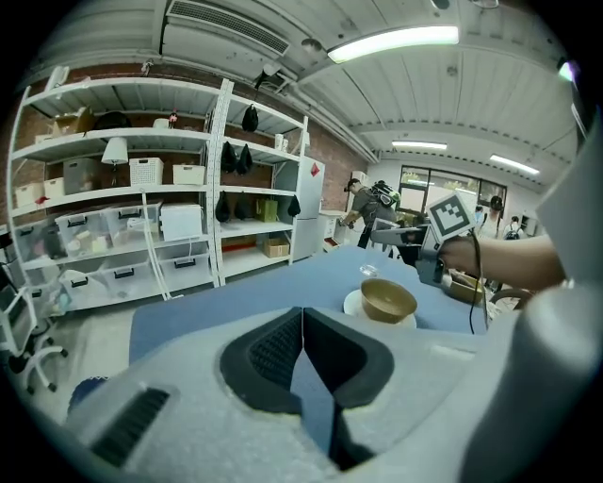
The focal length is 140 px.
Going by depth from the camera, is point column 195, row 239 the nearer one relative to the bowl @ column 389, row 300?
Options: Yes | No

No

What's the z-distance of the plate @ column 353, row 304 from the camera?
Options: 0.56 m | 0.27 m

0.27 m

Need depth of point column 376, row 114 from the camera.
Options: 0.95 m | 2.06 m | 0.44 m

2.06 m

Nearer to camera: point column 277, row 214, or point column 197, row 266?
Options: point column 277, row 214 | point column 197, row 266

point column 197, row 266

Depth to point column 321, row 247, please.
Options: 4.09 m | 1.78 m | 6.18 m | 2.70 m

2.70 m

